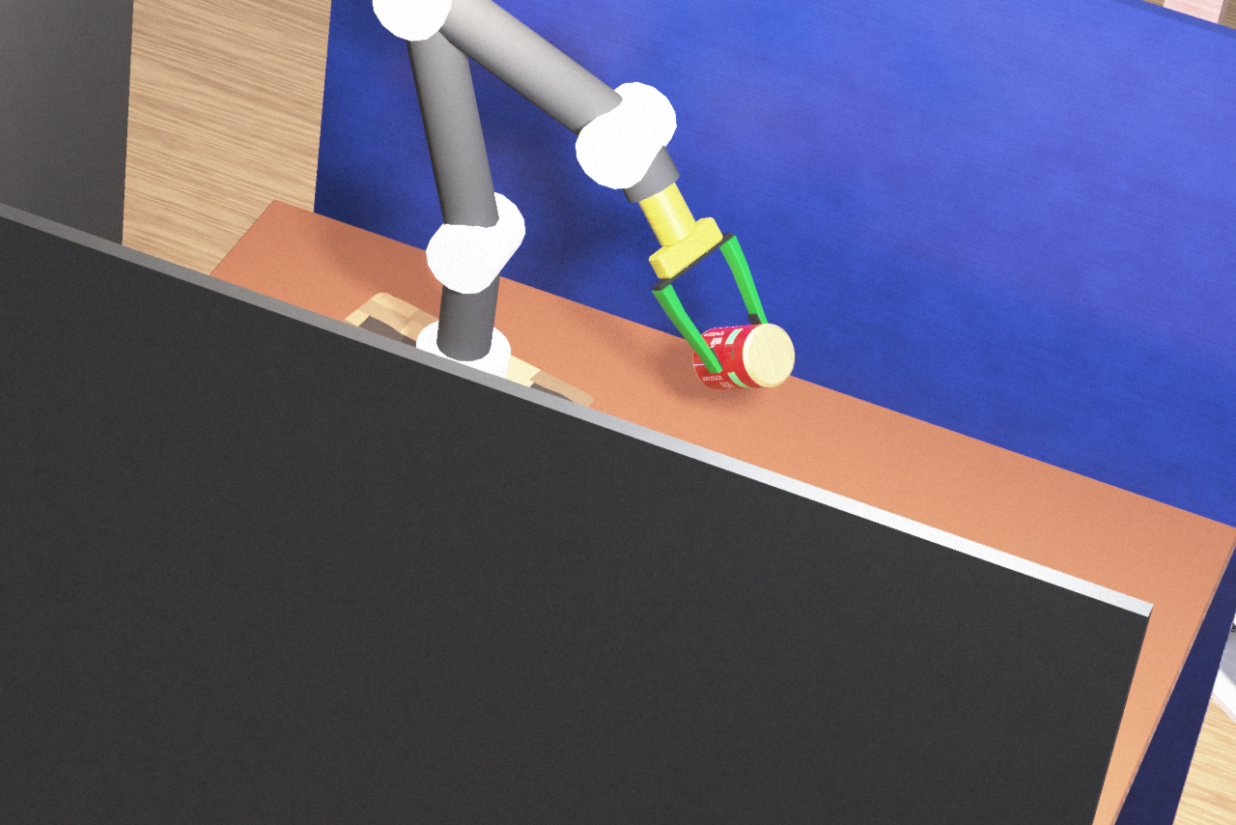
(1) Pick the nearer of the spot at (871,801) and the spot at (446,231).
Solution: The spot at (871,801)
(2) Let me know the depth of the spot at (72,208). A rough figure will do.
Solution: ~4.9 m
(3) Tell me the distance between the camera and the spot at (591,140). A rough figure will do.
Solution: ~4.4 m
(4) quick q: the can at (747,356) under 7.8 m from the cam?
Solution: Yes
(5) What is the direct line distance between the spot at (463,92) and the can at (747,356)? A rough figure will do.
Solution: ~0.4 m
